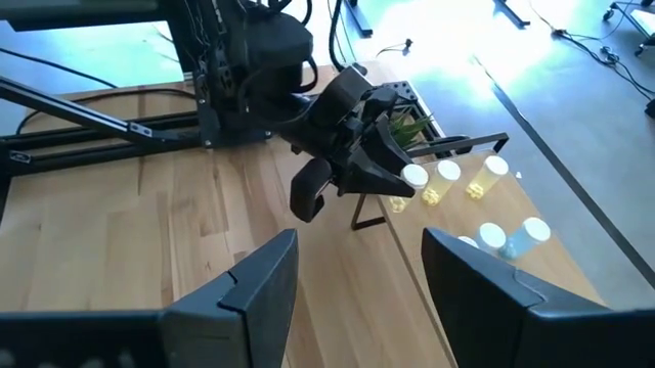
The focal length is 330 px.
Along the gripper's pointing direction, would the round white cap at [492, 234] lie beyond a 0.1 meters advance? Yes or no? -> Yes
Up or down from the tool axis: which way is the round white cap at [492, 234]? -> Down
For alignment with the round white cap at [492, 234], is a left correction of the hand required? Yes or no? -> No
